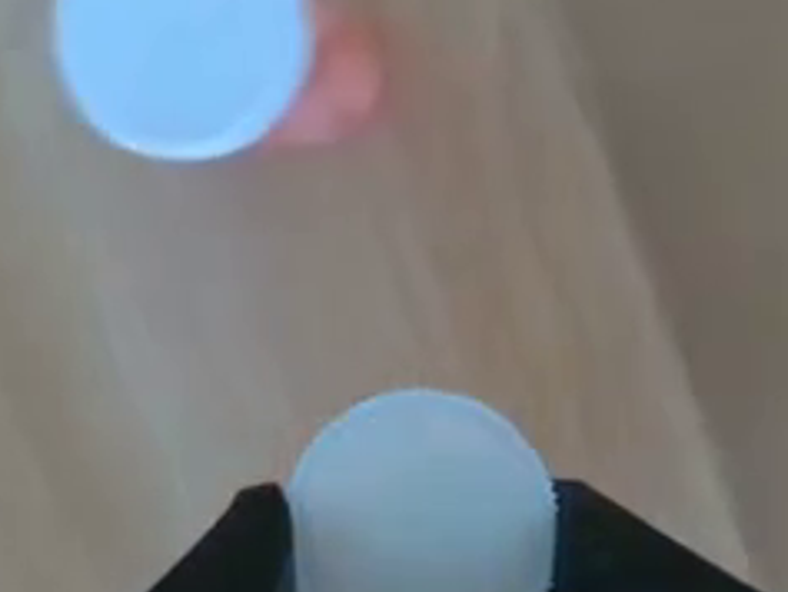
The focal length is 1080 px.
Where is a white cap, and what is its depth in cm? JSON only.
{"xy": [184, 41], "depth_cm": 11.2}
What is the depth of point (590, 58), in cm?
20.2
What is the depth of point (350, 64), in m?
0.165
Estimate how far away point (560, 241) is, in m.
0.165
